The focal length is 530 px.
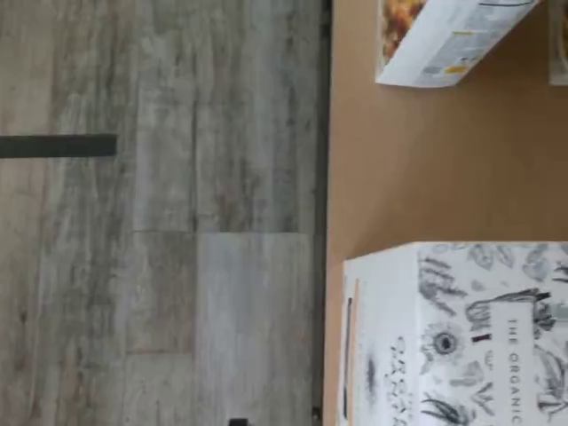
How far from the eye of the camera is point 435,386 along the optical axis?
18.4cm

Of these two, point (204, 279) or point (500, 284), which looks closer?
point (500, 284)

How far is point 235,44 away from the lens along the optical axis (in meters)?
0.46

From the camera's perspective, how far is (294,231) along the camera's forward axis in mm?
447

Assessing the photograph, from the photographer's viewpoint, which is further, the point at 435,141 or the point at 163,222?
the point at 163,222

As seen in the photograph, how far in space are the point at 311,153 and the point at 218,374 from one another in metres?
0.20

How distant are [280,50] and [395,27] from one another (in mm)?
157

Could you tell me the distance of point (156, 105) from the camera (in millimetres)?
452

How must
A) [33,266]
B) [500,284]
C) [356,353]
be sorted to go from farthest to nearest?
[33,266] → [356,353] → [500,284]

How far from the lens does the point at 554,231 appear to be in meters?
0.38

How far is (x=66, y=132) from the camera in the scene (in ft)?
1.46

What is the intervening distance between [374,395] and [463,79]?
249 mm

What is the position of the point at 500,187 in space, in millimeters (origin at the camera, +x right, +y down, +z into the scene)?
(149, -25, 383)

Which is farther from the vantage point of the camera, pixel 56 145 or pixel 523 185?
pixel 56 145

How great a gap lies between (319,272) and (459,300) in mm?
260

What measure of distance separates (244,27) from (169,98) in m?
0.09

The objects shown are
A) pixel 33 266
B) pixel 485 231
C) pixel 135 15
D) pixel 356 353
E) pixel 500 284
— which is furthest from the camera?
pixel 135 15

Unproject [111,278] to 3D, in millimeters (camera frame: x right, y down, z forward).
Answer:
(-145, 45, 433)

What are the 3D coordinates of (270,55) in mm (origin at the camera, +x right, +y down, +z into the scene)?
(-18, -144, 463)

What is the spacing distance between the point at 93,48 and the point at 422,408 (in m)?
0.40

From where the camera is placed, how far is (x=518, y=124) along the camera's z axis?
0.39m

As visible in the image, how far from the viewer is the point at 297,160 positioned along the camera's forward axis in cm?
45.4

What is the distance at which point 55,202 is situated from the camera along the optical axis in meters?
0.44
